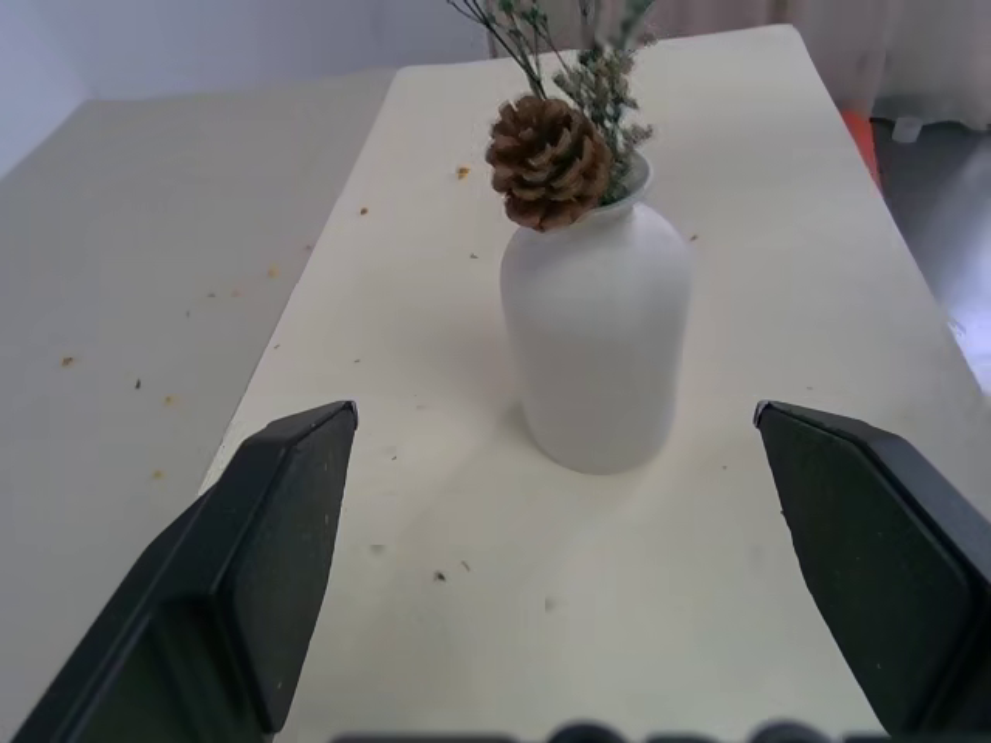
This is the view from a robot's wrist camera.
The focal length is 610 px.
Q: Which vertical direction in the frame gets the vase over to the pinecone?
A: up
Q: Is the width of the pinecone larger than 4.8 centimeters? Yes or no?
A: no
